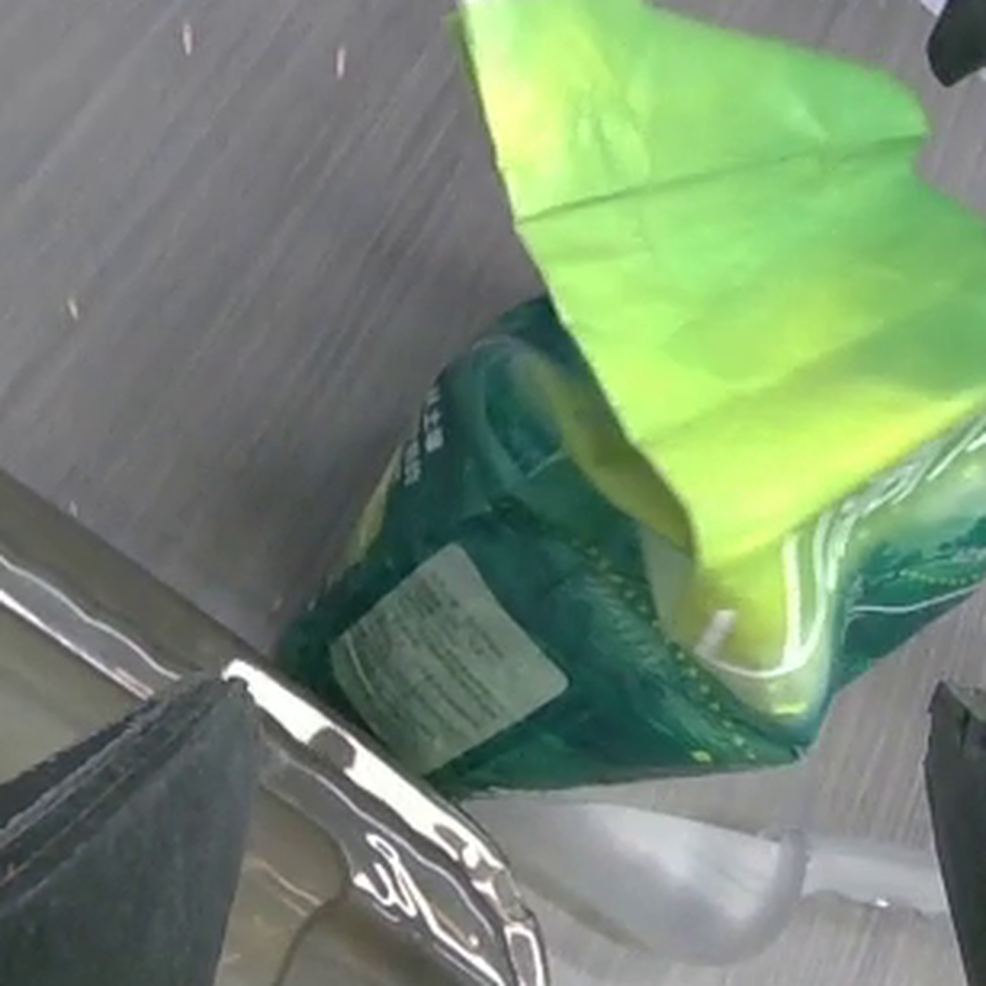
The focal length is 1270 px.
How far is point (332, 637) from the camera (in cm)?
34.8
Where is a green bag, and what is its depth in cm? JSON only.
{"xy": [788, 396], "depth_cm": 23.0}
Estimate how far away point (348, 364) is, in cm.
41.7
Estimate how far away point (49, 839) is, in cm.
9.4
